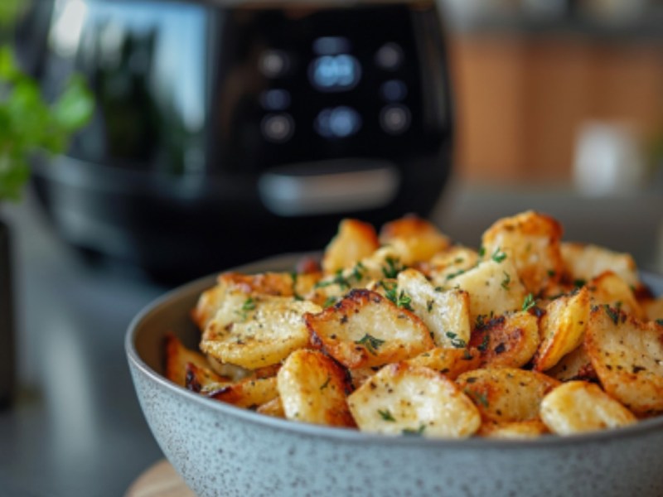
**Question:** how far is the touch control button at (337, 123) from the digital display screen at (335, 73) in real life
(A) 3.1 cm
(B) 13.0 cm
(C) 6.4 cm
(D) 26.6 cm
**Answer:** (A)

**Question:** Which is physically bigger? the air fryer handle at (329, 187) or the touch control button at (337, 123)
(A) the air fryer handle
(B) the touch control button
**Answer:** (A)

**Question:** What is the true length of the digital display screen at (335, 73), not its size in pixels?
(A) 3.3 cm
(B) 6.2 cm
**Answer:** (A)

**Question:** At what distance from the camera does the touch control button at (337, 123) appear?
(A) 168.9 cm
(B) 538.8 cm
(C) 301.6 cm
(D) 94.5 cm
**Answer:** (D)

